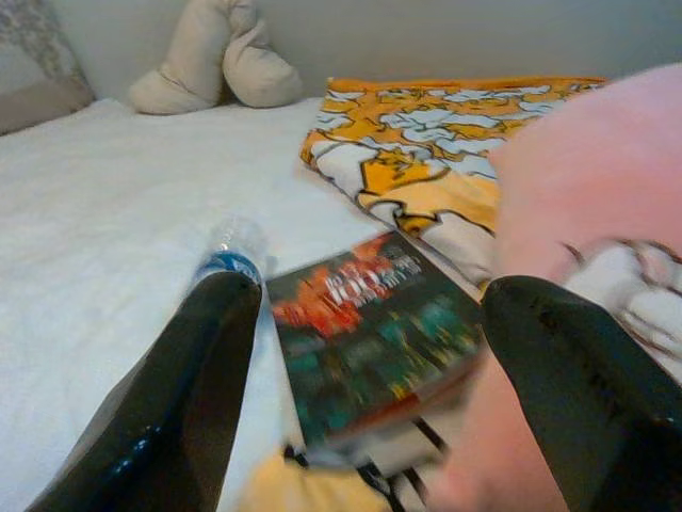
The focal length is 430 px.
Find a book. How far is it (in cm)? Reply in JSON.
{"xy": [368, 336], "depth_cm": 31.4}
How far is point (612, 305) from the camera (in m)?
0.179
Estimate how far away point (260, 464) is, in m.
0.261
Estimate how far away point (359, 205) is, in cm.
56.0
